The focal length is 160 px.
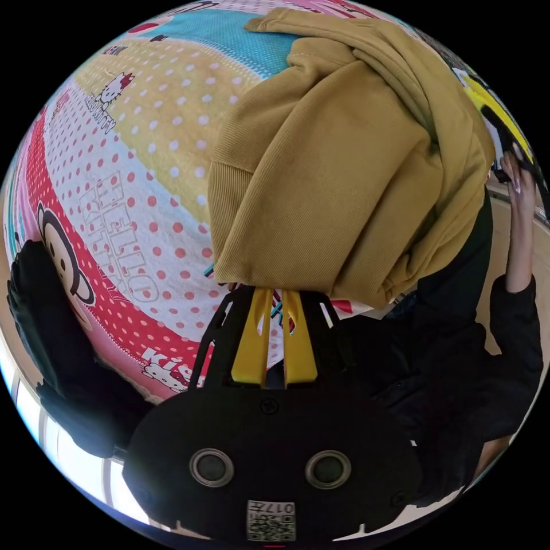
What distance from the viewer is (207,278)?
19.3cm

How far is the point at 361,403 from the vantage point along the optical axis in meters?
0.045

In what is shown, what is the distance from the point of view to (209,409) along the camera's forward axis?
0.139 ft

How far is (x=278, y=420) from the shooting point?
0.135 feet

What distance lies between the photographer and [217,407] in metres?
0.044

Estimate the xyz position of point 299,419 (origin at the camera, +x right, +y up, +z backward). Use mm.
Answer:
(8, -46, -42)

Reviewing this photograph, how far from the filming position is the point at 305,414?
4.3 cm

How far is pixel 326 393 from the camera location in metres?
0.049

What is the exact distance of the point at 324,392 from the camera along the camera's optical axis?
50mm

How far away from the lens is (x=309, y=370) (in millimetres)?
64
